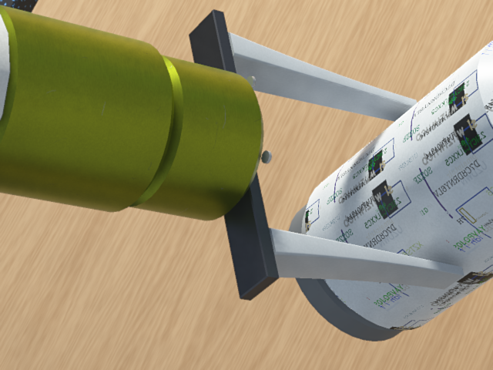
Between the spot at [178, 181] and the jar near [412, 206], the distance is 117 mm.
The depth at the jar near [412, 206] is 646 mm.
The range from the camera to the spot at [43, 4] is 1911 mm.
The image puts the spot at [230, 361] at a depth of 1723 mm.
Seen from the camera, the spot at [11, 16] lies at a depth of 541 mm.
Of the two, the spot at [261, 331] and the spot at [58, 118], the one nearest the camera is the spot at [58, 118].
